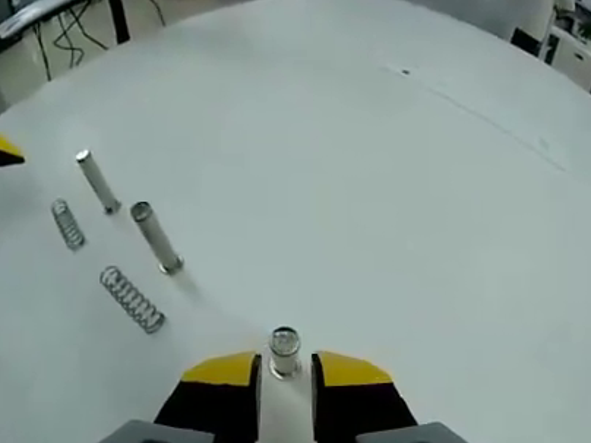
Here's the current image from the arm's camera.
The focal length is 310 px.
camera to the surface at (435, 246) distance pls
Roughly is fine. 0.21 m
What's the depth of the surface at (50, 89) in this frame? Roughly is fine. 0.39 m
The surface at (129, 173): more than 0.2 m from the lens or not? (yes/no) yes
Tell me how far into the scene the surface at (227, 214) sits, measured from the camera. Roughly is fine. 0.22 m
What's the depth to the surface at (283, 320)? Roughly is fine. 0.17 m
